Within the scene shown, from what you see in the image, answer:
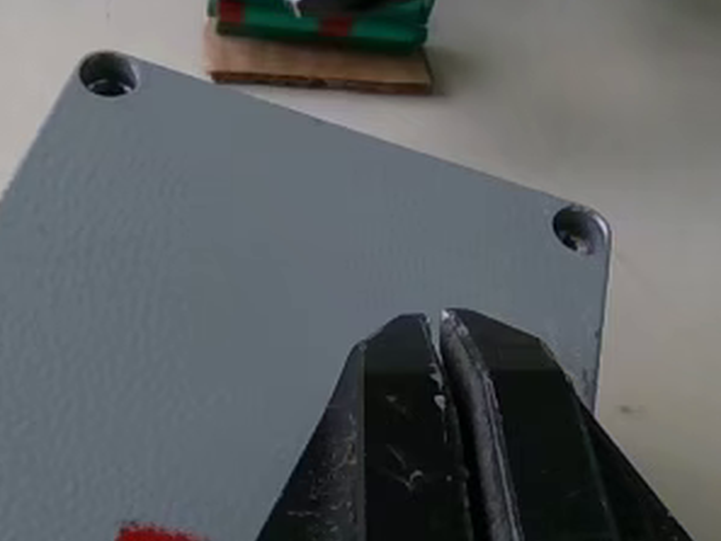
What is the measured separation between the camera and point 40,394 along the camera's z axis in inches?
4.07

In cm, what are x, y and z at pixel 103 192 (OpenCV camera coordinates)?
(-3.2, -1.0, 11.7)

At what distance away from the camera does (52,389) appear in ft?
0.341

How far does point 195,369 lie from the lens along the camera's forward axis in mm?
109

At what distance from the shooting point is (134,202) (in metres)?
0.119

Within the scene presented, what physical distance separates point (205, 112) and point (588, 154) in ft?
0.376

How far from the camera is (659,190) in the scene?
217mm

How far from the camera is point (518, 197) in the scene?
0.438 ft

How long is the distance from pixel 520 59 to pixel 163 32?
0.084 metres

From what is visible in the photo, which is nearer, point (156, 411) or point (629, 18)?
point (156, 411)

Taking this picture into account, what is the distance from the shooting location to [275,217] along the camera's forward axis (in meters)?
0.123

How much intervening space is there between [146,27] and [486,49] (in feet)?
0.261

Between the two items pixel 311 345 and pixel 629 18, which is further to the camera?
pixel 629 18

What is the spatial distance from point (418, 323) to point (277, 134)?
0.046 meters

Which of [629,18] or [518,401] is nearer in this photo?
[518,401]

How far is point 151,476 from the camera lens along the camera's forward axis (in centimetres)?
10.1

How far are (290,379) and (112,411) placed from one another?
0.066 ft

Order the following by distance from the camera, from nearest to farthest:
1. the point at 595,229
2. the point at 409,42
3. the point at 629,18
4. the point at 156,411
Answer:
1. the point at 156,411
2. the point at 595,229
3. the point at 409,42
4. the point at 629,18

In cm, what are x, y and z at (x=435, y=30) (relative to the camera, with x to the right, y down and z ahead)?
(1.8, -5.7, 22.8)

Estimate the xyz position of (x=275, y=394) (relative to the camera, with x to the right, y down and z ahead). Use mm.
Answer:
(-10, 14, 109)

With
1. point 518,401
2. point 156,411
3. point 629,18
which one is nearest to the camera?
point 518,401

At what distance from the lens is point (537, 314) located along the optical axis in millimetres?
123
